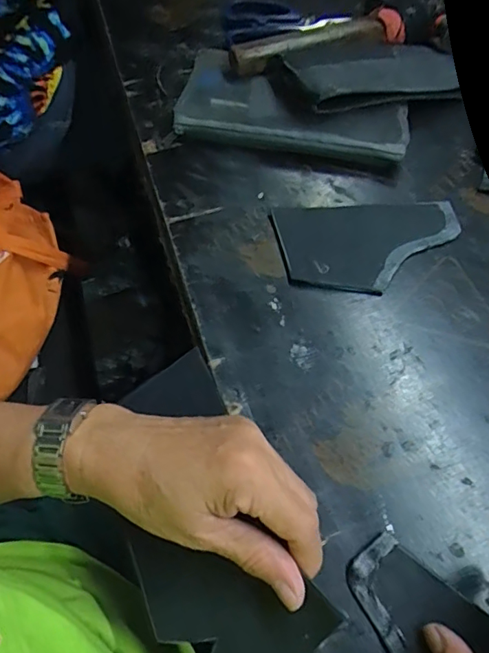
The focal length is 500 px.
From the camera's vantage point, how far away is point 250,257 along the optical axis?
0.393 m

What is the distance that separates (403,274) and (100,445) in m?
0.257

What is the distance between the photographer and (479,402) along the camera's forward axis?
34.0 centimetres

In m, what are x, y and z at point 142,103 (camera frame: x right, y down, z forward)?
(-0.098, -0.212, 0.475)

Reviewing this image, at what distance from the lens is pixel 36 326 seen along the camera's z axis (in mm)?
562

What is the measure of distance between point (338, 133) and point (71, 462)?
0.336 m

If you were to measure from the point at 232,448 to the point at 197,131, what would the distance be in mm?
308

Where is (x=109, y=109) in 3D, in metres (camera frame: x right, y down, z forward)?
(-0.165, -0.264, 0.606)

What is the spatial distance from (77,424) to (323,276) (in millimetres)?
210

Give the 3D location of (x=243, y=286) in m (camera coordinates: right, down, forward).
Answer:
(-0.001, -0.030, 0.380)

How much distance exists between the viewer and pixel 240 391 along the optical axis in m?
0.340

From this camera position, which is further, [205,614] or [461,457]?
[461,457]

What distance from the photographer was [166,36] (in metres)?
0.522

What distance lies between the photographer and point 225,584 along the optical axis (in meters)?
0.258

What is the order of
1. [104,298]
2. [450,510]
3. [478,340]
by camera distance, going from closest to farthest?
[450,510], [478,340], [104,298]

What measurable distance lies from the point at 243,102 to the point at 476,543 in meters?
0.385

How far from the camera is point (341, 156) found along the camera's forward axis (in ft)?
1.416

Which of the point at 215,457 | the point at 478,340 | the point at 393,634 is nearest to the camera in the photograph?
the point at 215,457

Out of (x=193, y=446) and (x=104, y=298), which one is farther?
(x=104, y=298)

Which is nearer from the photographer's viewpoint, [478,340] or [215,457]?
[215,457]

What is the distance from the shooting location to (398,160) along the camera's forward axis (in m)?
0.423

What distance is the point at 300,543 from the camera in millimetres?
240

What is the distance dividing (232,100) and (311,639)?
0.418 meters
